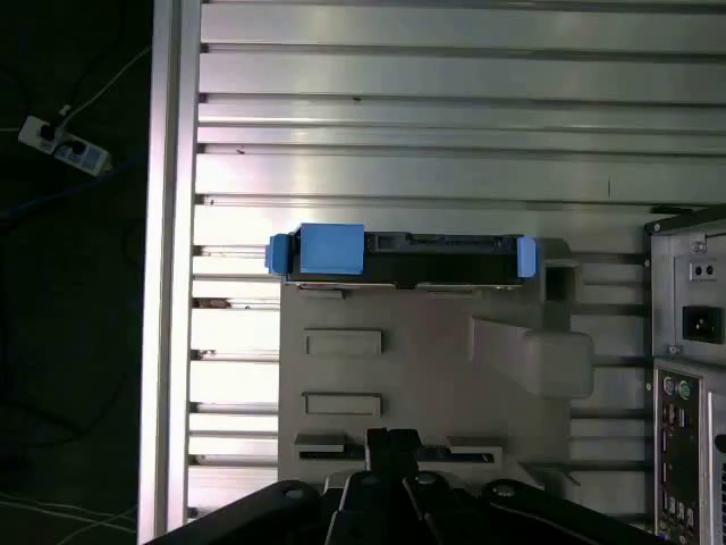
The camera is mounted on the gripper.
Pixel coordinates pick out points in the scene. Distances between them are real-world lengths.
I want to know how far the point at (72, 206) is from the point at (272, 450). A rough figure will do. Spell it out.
One thousand ninety-three millimetres.
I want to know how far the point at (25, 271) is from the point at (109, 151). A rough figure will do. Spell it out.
Three hundred seventy-two millimetres.
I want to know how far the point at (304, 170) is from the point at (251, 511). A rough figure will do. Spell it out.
Two hundred eighty millimetres.
